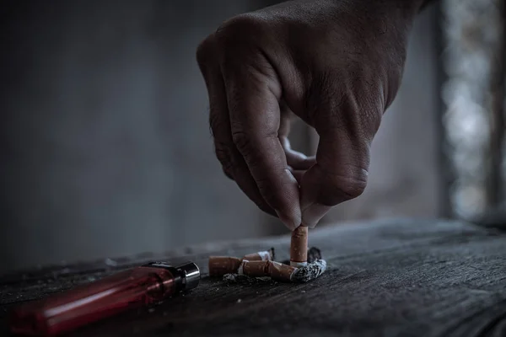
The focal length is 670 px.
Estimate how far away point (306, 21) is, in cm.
31.0
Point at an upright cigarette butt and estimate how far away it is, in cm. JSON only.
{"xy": [298, 246], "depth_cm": 31.9}
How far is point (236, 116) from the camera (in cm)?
30.3
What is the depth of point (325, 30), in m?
0.309
